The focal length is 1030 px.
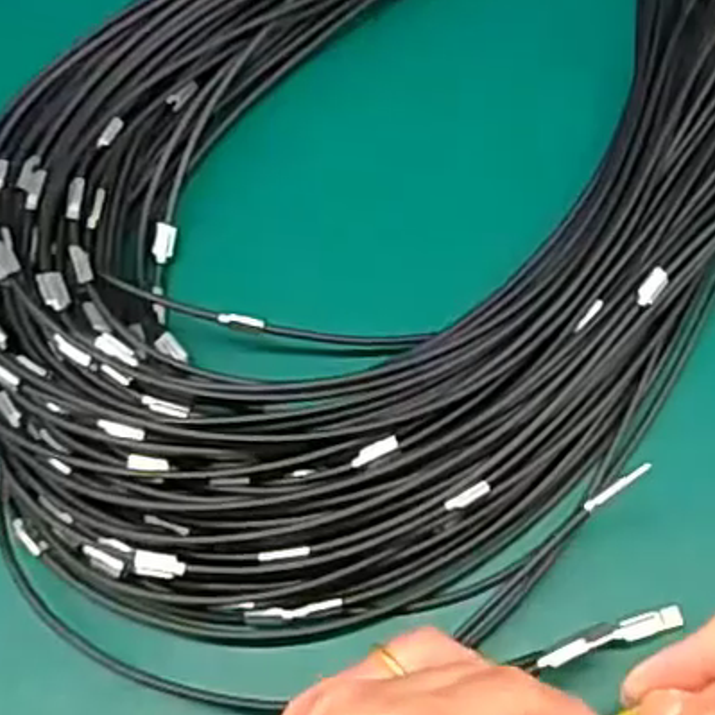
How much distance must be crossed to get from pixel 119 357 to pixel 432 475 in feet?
0.403

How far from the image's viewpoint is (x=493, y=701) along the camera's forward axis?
0.278 metres

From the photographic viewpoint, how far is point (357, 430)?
0.387 meters

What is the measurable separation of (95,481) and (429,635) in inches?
5.43

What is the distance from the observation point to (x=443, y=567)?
0.383m

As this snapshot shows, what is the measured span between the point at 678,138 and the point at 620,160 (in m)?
0.027

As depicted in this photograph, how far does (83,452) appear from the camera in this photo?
0.392 metres

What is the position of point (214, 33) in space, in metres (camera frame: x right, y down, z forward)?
(-0.063, -0.146, 0.475)

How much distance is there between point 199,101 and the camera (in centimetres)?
47.5

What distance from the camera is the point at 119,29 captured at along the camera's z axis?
0.464 meters

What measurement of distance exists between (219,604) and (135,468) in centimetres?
5.6

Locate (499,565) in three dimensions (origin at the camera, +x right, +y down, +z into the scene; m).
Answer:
(0.054, 0.077, 0.388)

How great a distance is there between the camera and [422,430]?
0.382 m

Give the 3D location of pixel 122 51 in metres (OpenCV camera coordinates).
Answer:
(-0.099, -0.133, 0.462)

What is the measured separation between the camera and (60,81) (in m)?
0.454

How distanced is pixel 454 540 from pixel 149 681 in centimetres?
12.0

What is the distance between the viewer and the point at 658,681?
29.3 centimetres

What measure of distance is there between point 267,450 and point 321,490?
0.026m
